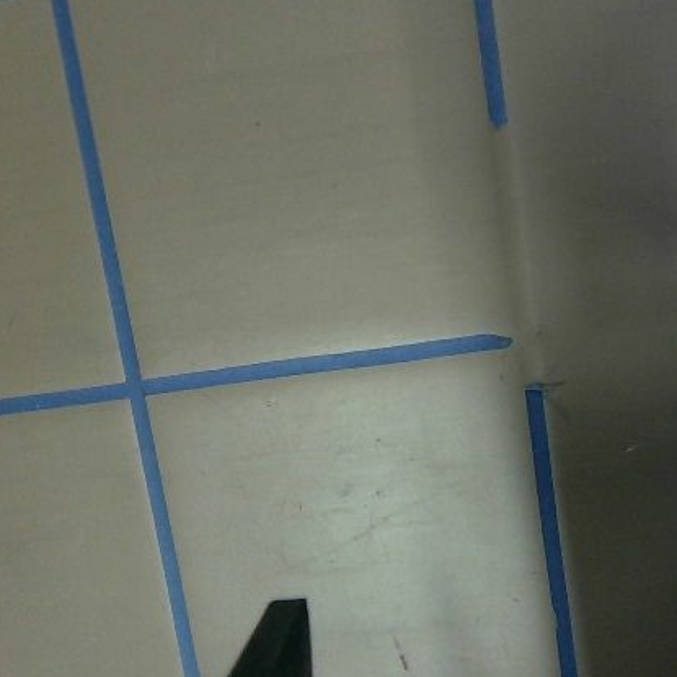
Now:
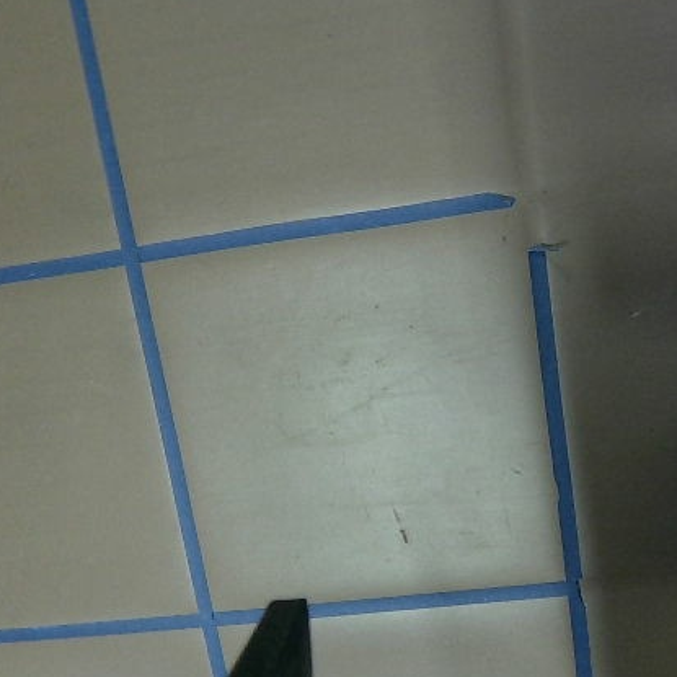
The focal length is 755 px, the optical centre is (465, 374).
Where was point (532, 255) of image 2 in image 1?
[529, 393]
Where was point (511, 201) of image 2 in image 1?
[508, 342]
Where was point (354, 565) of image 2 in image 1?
out of view
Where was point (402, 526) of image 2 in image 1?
[401, 652]
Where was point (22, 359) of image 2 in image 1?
[24, 488]
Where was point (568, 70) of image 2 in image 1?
[563, 222]
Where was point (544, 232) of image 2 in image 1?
[540, 372]
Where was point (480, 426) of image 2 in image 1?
[479, 556]
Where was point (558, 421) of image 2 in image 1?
[555, 551]
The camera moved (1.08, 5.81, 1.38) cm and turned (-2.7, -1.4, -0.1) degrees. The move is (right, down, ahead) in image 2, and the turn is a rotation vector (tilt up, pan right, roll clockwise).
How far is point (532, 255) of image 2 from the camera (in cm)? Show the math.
In image 1: (529, 393)
Lens distortion: small
With the camera's turn undone = (529, 393) rotated by (2.7, 1.4, 0.1) degrees = (548, 358)
Parallax in y = 358 - 255 = 103 px
Pixels from centre = 358 - 374 = -16 px
Depth = (focal length * move down - pixels from centre * move ahead) / parallax = (755 * 5.81 - (-16) * 1.38) / 103 = (4386.55 - (-22.08)) / 103 = 4408.63 / 103 = 42.8 cm
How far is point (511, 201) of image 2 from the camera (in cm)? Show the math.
In image 1: (508, 342)
Lens distortion: small
With the camera's turn undone = (508, 342) rotated by (2.7, 1.4, 0.1) degrees = (527, 306)
Parallax in y = 306 - 201 = 105 px
Pixels from centre = 306 - 374 = -68 px
Depth = (focal length * move down - pixels from centre * move ahead) / parallax = (755 * 5.81 - (-68) * 1.38) / 105 = (4386.55 - (-93.84)) / 105 = 4480.39 / 105 = 42.7 cm
